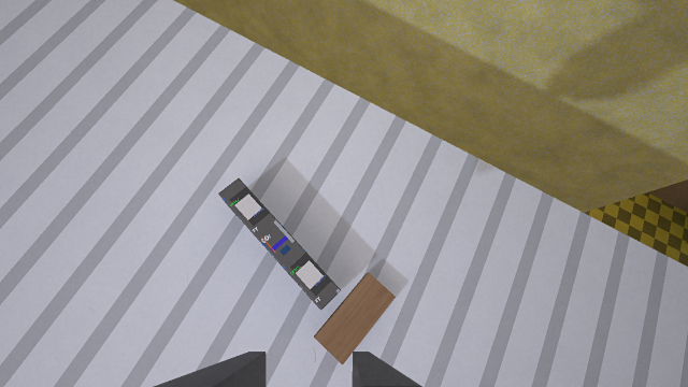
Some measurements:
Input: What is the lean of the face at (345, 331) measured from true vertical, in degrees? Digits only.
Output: 90
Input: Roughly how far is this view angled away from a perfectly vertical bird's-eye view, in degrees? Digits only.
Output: 19
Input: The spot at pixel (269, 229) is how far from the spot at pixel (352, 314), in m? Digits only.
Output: 0.09
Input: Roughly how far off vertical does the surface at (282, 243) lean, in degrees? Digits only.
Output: 90
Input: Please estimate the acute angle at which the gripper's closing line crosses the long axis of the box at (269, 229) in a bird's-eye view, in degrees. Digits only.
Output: 46
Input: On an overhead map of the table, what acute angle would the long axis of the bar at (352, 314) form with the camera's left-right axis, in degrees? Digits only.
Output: 49
